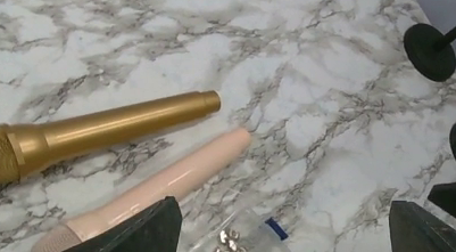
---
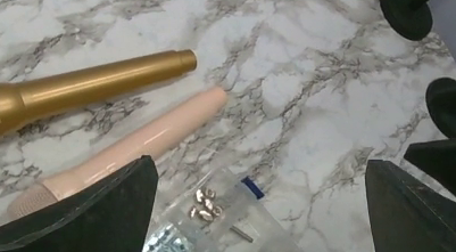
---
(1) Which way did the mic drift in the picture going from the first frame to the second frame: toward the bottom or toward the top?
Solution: toward the top
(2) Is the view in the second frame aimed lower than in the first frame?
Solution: yes
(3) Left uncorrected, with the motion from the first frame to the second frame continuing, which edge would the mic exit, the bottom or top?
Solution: top
